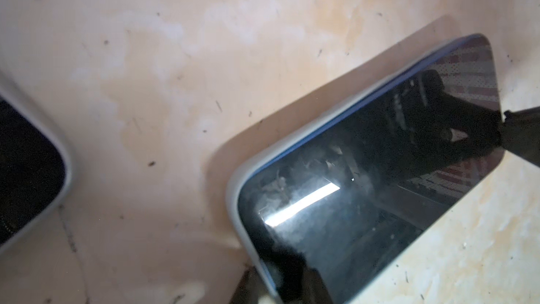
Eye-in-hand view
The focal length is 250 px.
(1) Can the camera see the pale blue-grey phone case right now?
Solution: yes
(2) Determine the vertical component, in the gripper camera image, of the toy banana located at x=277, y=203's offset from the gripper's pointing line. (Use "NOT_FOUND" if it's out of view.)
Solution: NOT_FOUND
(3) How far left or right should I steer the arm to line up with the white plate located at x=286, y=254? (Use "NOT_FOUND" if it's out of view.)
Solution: NOT_FOUND
